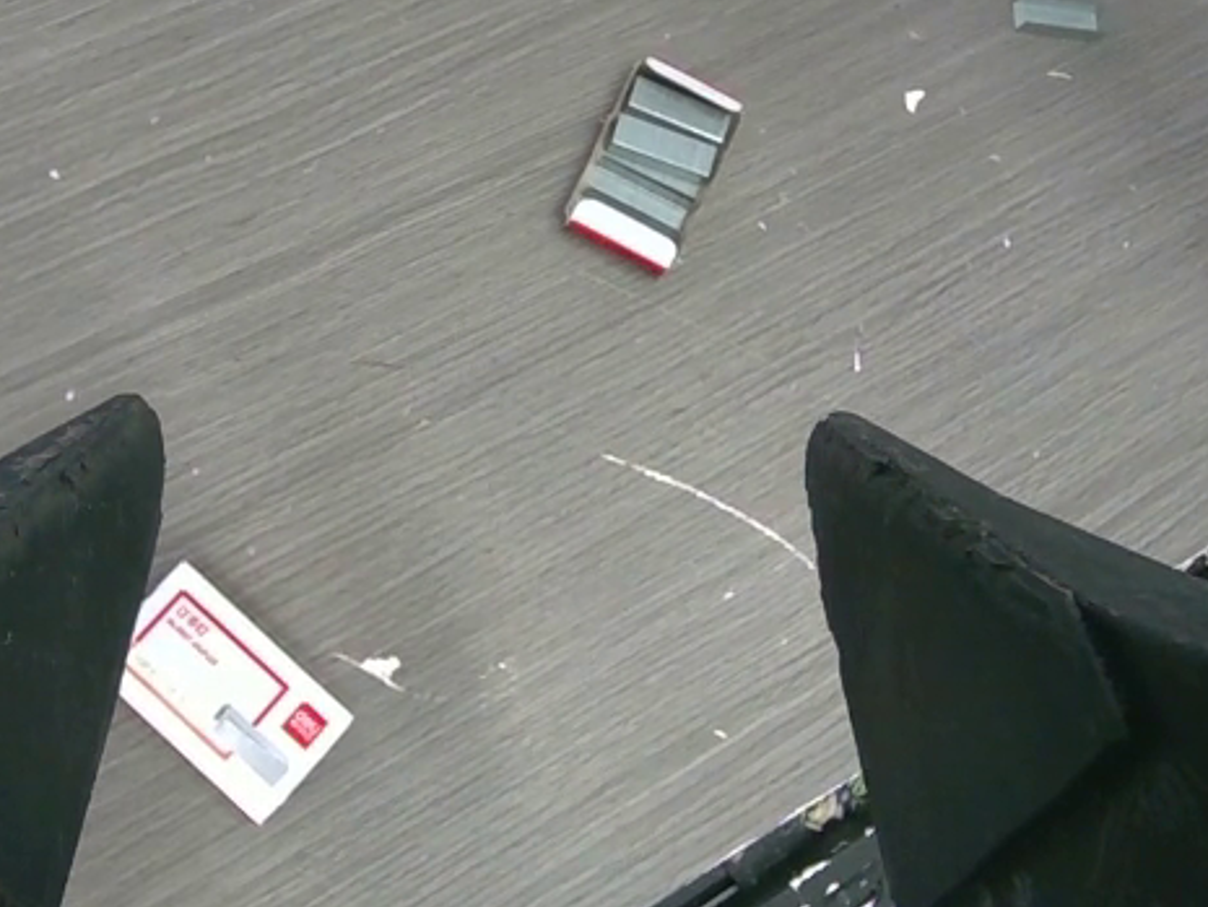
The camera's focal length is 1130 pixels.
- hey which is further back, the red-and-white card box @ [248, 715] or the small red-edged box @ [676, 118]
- the small red-edged box
